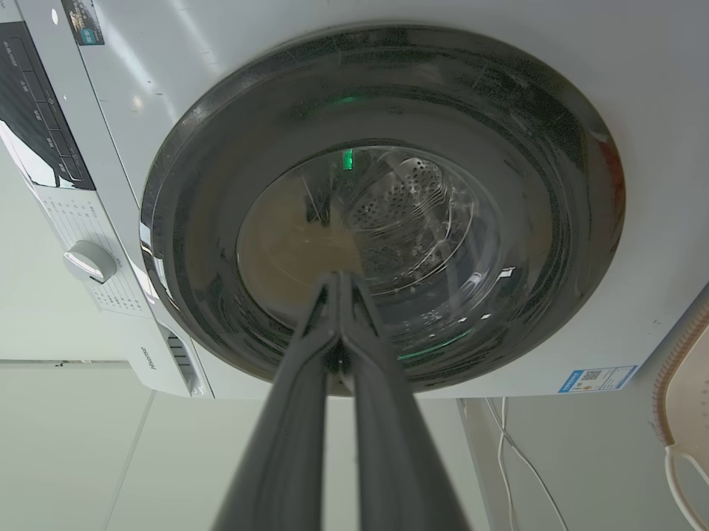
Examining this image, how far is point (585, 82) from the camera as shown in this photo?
0.33 m

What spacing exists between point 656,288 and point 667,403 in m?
0.15

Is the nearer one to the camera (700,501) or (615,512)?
(700,501)

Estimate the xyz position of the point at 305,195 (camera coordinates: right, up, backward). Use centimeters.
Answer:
(-5.6, 7.9, -40.6)

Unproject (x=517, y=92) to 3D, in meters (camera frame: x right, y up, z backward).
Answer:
(0.123, 0.132, -0.281)

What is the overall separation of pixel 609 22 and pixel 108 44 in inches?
16.15

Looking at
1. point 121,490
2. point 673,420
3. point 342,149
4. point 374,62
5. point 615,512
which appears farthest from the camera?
point 121,490

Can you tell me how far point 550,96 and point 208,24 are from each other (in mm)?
270

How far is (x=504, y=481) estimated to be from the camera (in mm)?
1228

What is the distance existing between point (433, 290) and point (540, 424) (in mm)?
723

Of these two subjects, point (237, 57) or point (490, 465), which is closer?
point (237, 57)

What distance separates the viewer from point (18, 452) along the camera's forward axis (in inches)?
47.81

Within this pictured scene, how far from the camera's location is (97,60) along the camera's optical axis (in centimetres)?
29.2

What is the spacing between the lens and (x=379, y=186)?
41.7 centimetres

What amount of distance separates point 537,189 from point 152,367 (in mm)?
574

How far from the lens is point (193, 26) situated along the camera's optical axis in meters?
0.28

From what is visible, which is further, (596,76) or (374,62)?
(596,76)

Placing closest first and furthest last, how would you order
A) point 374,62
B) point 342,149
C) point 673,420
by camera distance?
1. point 374,62
2. point 342,149
3. point 673,420

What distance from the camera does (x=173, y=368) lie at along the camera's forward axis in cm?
55.3

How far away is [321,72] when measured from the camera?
26.7 centimetres

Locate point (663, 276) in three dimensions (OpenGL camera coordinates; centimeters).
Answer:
(40.6, -1.4, -49.2)

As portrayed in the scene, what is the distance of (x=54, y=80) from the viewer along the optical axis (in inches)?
12.04

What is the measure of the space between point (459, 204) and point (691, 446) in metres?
0.39
